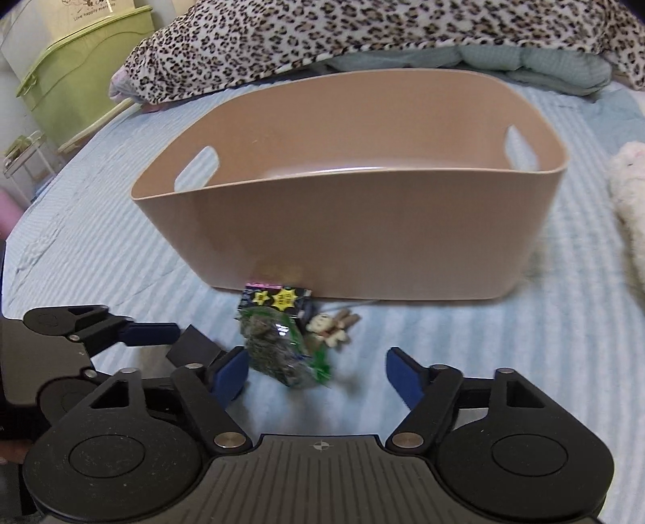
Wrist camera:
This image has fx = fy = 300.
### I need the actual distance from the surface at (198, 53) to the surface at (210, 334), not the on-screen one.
0.741 m.

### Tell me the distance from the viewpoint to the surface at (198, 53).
0.553 m.

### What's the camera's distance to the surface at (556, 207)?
0.220 m.

